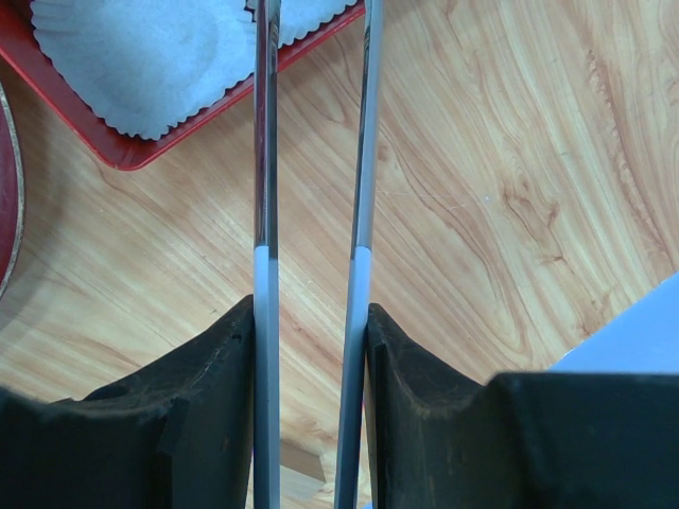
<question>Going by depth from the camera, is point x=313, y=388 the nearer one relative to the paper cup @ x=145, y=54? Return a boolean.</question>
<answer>False</answer>
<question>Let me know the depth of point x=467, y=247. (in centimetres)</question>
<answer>31.5 centimeters.</answer>
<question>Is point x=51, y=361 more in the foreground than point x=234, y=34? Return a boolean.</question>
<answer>False</answer>
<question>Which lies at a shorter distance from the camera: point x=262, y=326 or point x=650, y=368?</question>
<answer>Point x=262, y=326.</answer>
